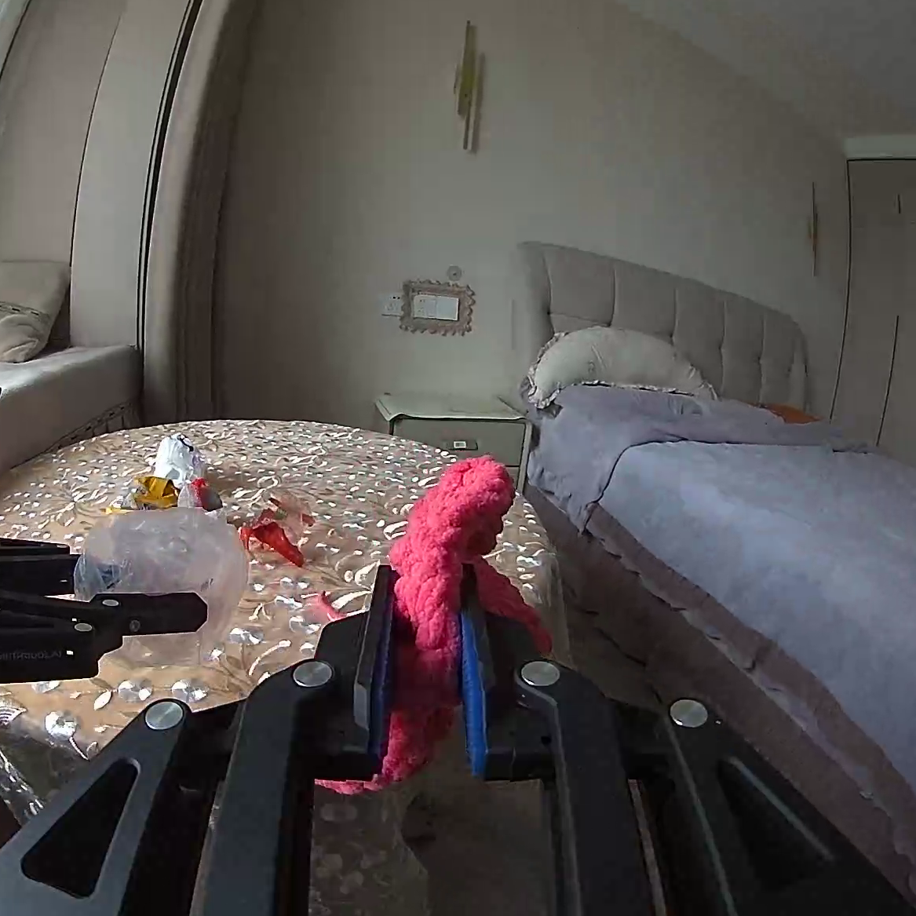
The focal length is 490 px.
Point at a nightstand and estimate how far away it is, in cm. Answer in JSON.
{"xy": [465, 426], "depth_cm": 153.3}
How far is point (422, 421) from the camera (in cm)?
149.7
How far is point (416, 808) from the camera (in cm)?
60.7
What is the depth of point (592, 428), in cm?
129.9
